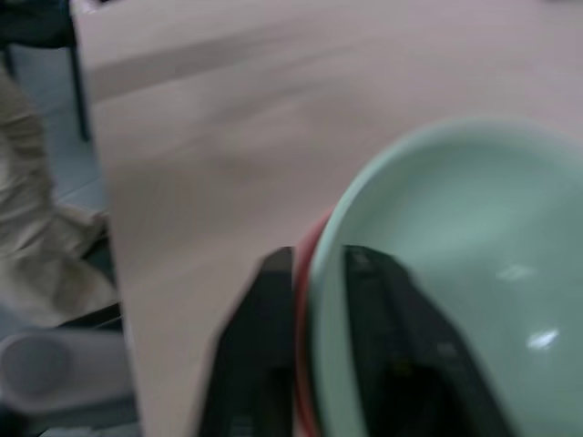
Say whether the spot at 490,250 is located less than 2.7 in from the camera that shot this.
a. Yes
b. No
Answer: b.
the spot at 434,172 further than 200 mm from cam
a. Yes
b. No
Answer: b.
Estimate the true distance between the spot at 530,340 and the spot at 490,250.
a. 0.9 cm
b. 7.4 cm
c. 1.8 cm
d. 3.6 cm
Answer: d.
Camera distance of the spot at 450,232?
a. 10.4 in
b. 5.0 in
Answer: b.
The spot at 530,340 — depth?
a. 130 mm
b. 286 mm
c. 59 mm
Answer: a.
